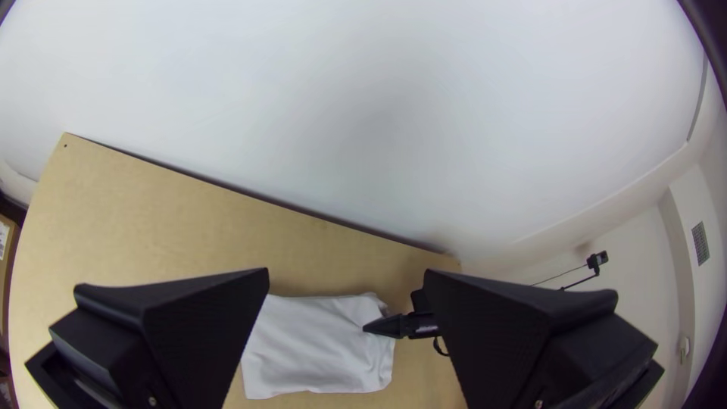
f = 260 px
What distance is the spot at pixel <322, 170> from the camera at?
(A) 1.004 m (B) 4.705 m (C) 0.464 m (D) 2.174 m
(C)
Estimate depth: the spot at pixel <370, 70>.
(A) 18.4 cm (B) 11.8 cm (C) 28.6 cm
(C)
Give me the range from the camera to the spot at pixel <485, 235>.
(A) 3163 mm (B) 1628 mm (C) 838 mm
(C)
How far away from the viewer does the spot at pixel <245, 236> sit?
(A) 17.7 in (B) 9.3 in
(A)
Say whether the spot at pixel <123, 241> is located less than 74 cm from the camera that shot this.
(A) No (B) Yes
(B)
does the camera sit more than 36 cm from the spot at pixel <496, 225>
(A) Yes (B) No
(A)
